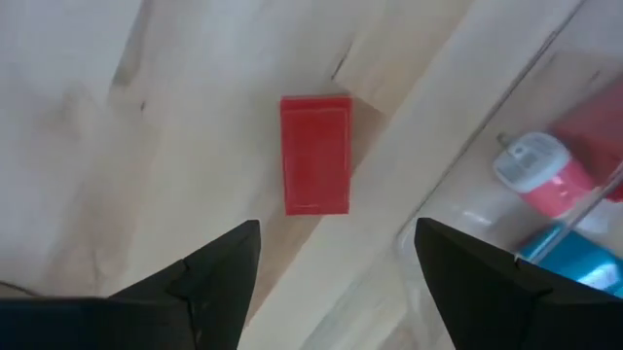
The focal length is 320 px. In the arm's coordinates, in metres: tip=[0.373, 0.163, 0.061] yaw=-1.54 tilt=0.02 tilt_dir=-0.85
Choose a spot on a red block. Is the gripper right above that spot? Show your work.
Red block: pixel (315, 154)
Where the gripper would land: (331, 174)
Error right in the picture ≈ -0.008 m
Error up in the picture ≈ 0.012 m
Picture right, in the arm's axes = (cos(yaw), sin(yaw)) = (cos(-1.54), sin(-1.54)) = (0.031, -1.000)
Picture up, in the arm's axes = (-sin(yaw), cos(yaw)) = (1.000, 0.031)
Move = error right × picture right + error up × picture up = -0.008 × (0.031, -1.000) + 0.012 × (1.000, 0.031) = (0.012, 0.008) m
New position = tip + move = (0.373, 0.163) + (0.012, 0.008) = (0.385, 0.171) m
Length of the move = √(0.012² + 0.008²) = 0.014 m
Lined up (within 0.02 m)? 0.014 < 0.02, so yes
